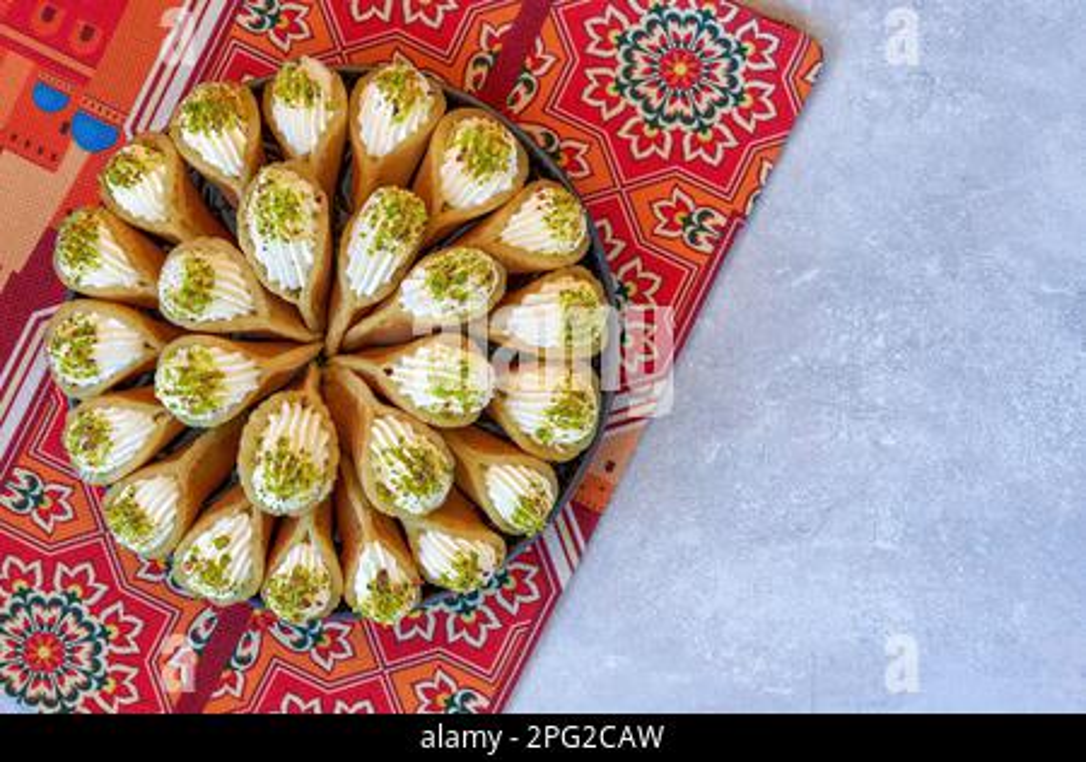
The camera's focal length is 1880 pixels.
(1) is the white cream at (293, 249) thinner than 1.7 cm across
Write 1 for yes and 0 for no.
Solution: 0
